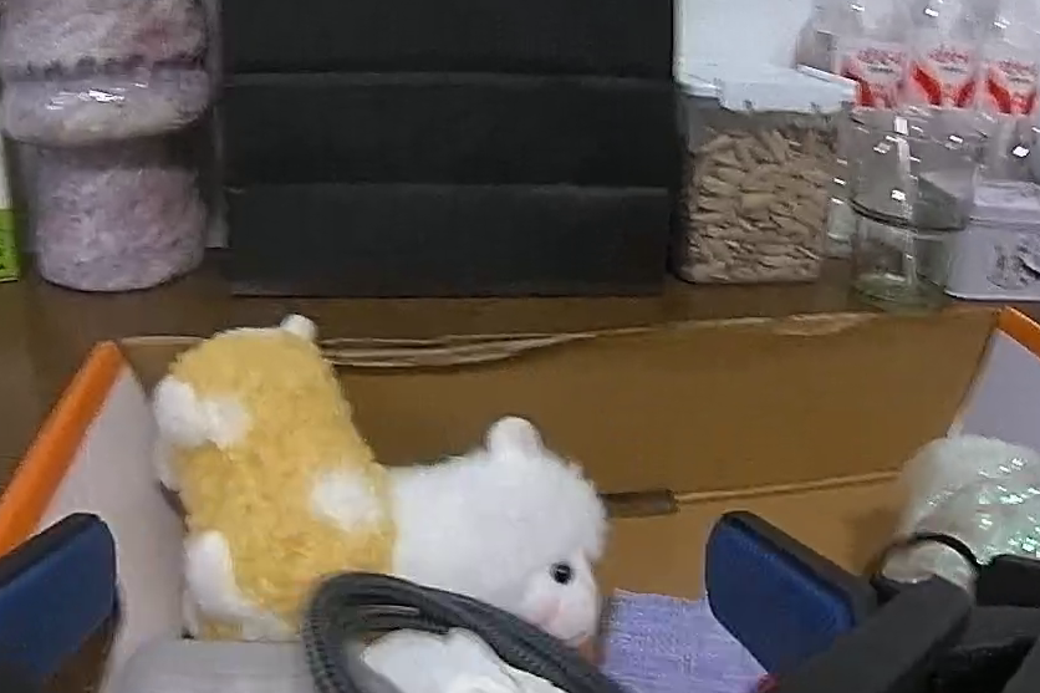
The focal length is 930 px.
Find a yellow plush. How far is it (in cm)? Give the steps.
Position in the image: (264, 455)
Edge pixels: (180, 498), (376, 461)
Apparent size = √((376 - 180)² + (498 - 461)²) = 199 px
Real size ≈ 5.4 cm
Depth = focal length × real size / apparent size = 930 × 5.4 / 199 = 25.2 cm
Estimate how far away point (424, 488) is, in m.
0.246
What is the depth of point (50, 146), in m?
0.503
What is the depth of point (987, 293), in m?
0.511
